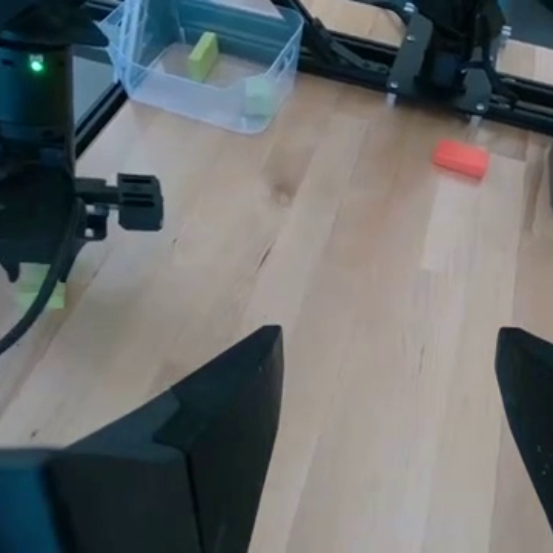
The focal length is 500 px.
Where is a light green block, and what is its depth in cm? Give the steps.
Location: (260, 86)
Edge pixels: (261, 77), (261, 115)
Apparent span = 115 - 77 = 38 px
Actual span ~ 4.2 cm
Distance = focal length * actual span / apparent span = 500 * 4.2 / 38 = 55.3 cm
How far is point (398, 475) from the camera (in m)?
0.382
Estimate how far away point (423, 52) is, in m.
0.629
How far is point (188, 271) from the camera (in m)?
0.464
